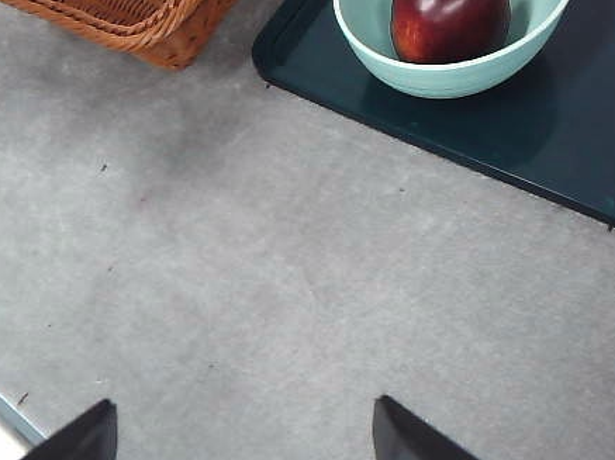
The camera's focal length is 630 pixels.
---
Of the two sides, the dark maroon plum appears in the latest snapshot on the right.
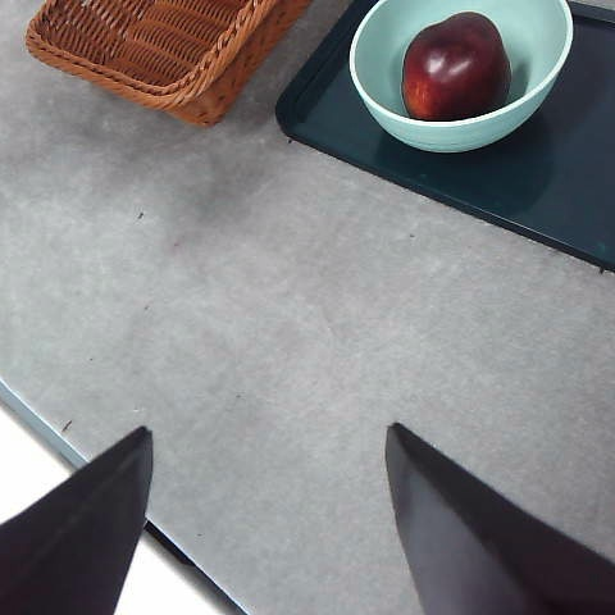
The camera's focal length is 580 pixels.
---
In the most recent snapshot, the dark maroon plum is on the right.
